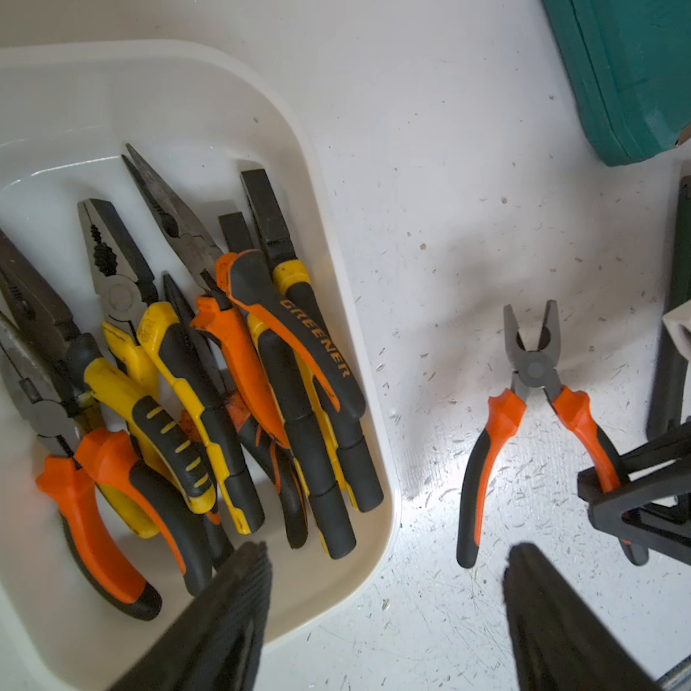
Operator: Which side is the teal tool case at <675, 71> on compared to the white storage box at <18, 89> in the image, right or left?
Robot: right
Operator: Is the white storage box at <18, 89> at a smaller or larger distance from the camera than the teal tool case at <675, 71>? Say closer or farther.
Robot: closer
